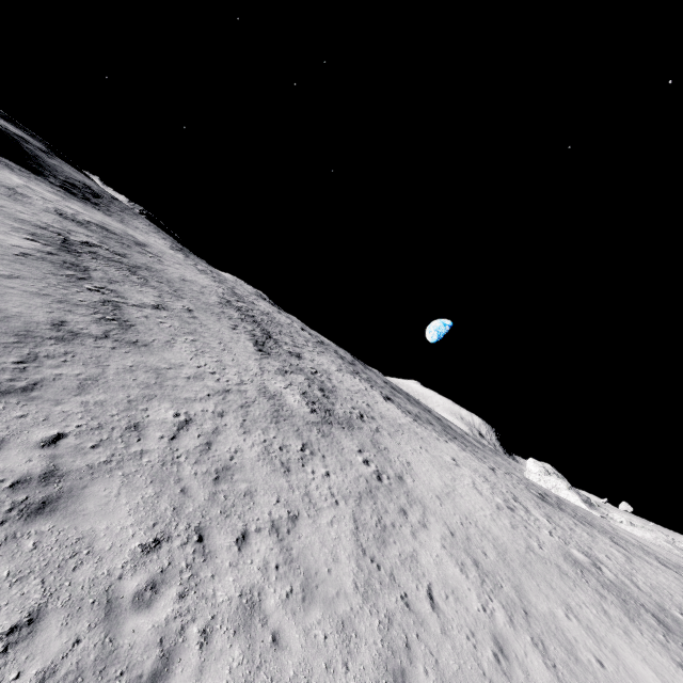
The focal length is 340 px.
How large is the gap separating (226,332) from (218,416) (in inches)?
540

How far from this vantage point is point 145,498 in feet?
26.9

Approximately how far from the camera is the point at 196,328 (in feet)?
74.3

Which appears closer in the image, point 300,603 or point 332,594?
point 300,603

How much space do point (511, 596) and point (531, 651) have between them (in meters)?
2.21

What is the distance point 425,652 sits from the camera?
8.12m

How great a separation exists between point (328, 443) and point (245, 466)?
19.3 ft

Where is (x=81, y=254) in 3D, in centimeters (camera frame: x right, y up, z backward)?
(-1737, 581, -2283)

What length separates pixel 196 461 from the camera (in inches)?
407

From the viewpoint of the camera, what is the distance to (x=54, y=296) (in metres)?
15.2

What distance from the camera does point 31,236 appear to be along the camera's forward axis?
20.3 m

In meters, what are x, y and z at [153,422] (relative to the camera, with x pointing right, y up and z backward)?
(-6.06, -2.59, -10.98)

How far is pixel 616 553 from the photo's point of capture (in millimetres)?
22000

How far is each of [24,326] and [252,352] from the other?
45.1 feet

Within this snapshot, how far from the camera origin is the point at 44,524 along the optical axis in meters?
6.50

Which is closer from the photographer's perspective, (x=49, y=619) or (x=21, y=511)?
(x=49, y=619)

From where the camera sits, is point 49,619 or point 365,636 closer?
point 49,619

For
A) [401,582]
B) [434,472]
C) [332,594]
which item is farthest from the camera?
[434,472]

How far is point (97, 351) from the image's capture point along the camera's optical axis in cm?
1304

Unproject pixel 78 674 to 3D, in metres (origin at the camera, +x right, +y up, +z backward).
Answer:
(-3.79, -4.81, -4.92)

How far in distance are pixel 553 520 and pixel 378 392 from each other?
2412 centimetres

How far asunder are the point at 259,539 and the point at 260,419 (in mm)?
6727

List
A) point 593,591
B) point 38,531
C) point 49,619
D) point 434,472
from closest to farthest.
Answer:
point 49,619 < point 38,531 < point 593,591 < point 434,472
